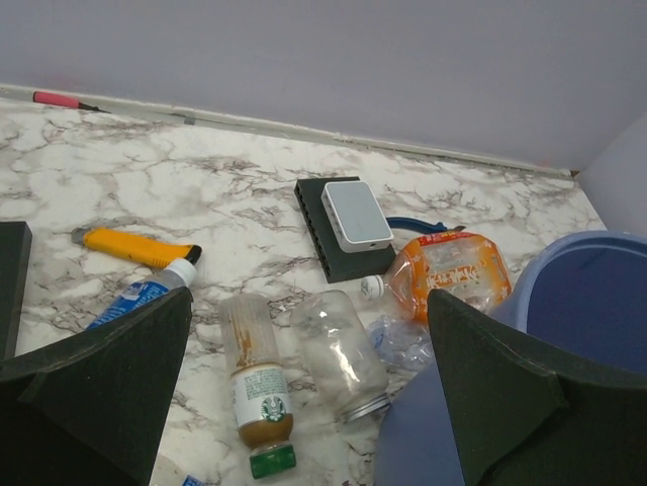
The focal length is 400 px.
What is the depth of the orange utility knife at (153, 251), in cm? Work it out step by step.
True span ≈ 14.4 cm
Edge pixels: (72, 236), (197, 260)
Span in pixels = √((197 − 72)² + (260 − 236)²) = 127 px
Distance = focal length × true span / span in pixels = 400 × 14.4 / 127 = 45.4 cm
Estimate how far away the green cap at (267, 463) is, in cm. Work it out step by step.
True span ≈ 3.9 cm
Edge pixels: (251, 469), (294, 454)
Span in pixels = √((294 − 251)² + (469 − 454)²) = 46 px
Distance = focal length × true span / span in pixels = 400 × 3.9 / 46 = 33.9 cm
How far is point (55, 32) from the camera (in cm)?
51.8
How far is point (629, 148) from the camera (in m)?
0.772
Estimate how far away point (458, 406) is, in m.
0.115
